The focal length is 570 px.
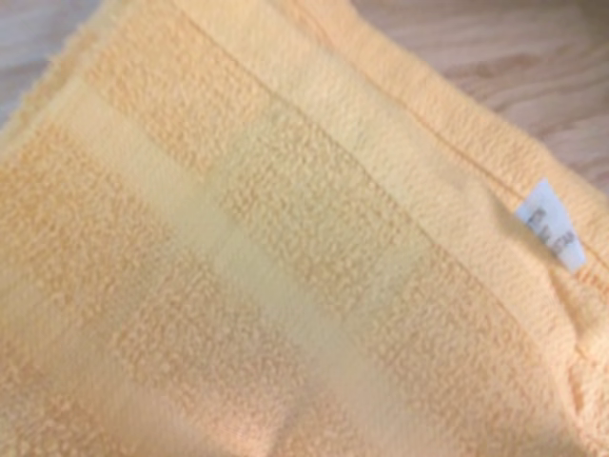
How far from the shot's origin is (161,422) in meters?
0.155

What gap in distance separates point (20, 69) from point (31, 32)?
0.043ft

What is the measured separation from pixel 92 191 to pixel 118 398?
0.059 m

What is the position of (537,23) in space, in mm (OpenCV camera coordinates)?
(81, -75, 207)

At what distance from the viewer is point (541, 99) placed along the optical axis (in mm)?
200

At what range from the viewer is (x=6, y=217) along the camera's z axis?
16.3 cm

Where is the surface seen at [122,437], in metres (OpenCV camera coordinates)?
(-0.051, 0.055, 0.153)

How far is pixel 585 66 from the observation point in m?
0.206

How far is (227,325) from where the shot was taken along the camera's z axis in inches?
6.32

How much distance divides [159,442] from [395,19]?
155 millimetres

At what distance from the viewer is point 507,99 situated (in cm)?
19.9

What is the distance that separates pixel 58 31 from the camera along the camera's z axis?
0.186 meters

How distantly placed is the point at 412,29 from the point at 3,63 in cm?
13.5

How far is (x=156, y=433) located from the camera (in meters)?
0.154
